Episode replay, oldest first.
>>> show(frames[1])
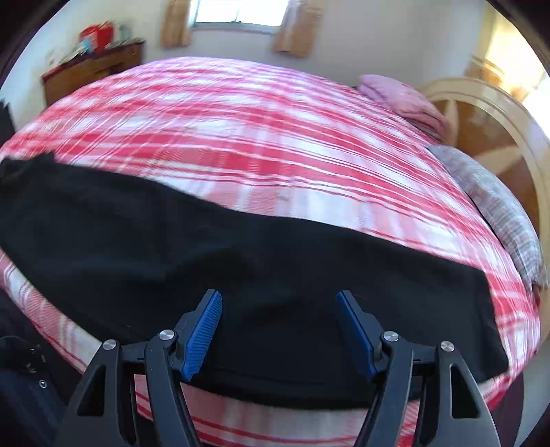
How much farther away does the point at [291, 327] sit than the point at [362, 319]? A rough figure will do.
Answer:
3 cm.
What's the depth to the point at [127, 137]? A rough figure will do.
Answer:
25 cm.
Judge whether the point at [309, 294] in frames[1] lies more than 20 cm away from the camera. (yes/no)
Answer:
No.
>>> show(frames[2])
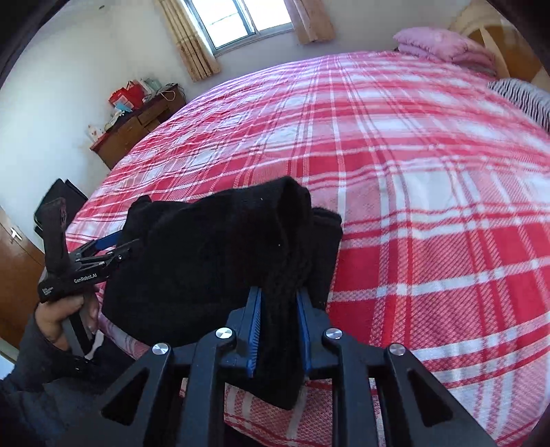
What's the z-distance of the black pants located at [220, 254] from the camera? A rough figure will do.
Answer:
15 cm.
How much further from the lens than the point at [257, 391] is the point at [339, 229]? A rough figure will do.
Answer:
5 cm.
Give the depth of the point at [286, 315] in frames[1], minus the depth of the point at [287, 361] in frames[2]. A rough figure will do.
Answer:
2 cm.
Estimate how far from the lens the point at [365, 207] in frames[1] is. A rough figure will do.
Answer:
21 cm.
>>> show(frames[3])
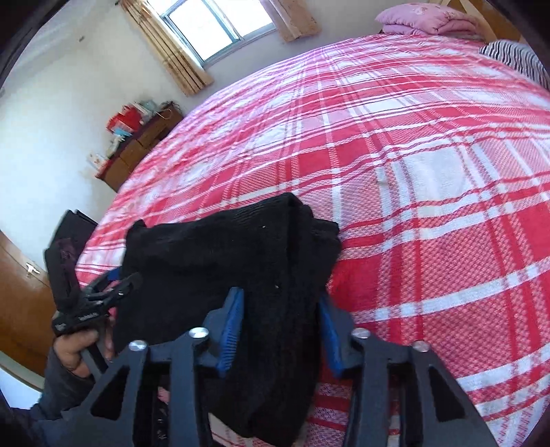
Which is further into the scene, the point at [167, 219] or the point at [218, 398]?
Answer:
The point at [167, 219].
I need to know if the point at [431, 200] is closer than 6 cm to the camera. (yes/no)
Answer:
No.
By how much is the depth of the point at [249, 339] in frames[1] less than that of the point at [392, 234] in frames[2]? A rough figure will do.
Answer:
2 cm.
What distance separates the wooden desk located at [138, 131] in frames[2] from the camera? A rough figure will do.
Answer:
155 cm.
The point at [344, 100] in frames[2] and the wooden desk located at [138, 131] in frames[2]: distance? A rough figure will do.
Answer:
207 cm.
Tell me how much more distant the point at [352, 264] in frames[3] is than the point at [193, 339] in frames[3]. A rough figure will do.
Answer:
4 cm.
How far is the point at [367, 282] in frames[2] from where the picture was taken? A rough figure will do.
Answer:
12 cm.
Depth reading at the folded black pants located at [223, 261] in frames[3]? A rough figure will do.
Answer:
13 cm.
